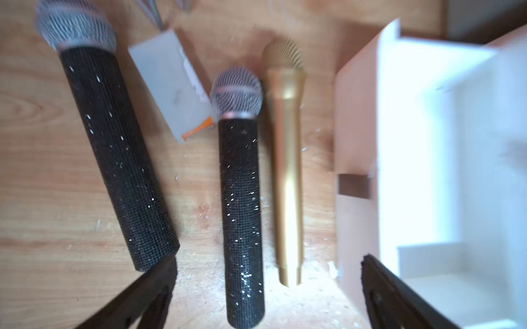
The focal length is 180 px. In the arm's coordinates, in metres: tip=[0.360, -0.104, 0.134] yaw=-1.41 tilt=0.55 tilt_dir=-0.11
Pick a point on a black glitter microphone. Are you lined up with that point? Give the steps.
Black glitter microphone: at (74, 26)
Going straight down, the gripper lands at: (252, 222)
Offset right in the picture ≈ -0.145 m
Offset up in the picture ≈ 0.154 m
Picture right, in the arm's axes = (cos(yaw), sin(yaw)) = (cos(-1.41), sin(-1.41)) = (0.160, -0.987)
Picture up, in the arm's axes = (-sin(yaw), cos(yaw)) = (0.987, 0.160)
Move = offset right · picture right + offset up · picture up = -0.145 · (0.160, -0.987) + 0.154 · (0.987, 0.160) = (0.129, 0.168) m
Target = tip + move = (0.360, -0.104) + (0.129, 0.168) = (0.489, 0.064) m
Length of the move = √(0.129² + 0.168²) = 0.212 m
Lined up (within 0.02 m)? 0.212 ≥ 0.02, so no
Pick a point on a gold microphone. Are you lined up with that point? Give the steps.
Gold microphone: at (282, 56)
Going straight down, the gripper lands at: (252, 222)
Offset right in the picture ≈ 0.028 m
Offset up in the picture ≈ 0.148 m
Picture right, in the arm's axes = (cos(yaw), sin(yaw)) = (cos(-1.41), sin(-1.41)) = (0.160, -0.987)
Picture up, in the arm's axes = (-sin(yaw), cos(yaw)) = (0.987, 0.160)
Move = offset right · picture right + offset up · picture up = 0.028 · (0.160, -0.987) + 0.148 · (0.987, 0.160) = (0.151, -0.004) m
Target = tip + move = (0.360, -0.104) + (0.151, -0.004) = (0.511, -0.108) m
Length of the move = √(0.151² + (-0.004)²) = 0.151 m
Lined up (within 0.02 m)? 0.151 ≥ 0.02, so no
